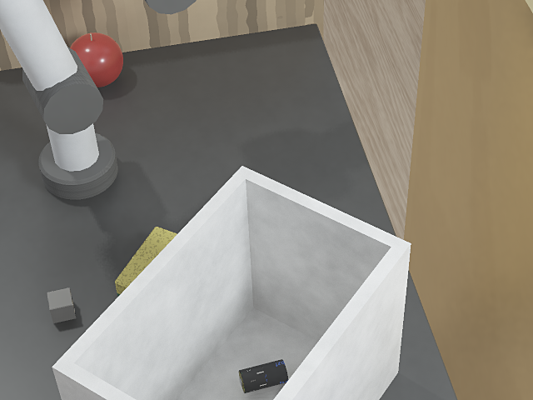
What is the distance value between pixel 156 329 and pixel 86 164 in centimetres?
37.6

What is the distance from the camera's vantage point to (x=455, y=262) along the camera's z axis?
179.9cm

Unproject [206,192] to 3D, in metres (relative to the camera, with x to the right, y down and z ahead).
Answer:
(-0.077, -0.010, 1.453)

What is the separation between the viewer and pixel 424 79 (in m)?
1.802

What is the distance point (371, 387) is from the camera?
1.185m

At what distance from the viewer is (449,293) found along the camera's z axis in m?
1.866

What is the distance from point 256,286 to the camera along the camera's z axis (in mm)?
1285

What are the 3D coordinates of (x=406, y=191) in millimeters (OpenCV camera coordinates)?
(327, -20, 2616)

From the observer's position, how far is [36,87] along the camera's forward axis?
4.388 ft

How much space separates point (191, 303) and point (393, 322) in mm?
210

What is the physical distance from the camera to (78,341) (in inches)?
40.38

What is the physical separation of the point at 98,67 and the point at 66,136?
19.0 cm

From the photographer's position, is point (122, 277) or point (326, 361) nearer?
point (326, 361)

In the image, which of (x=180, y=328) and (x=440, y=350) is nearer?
(x=180, y=328)

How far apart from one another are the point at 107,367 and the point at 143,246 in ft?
1.001

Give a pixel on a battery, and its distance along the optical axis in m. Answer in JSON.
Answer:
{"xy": [263, 376], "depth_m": 1.225}

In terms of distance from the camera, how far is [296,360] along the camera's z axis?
126.6 centimetres

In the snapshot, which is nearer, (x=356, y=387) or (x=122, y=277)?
(x=356, y=387)
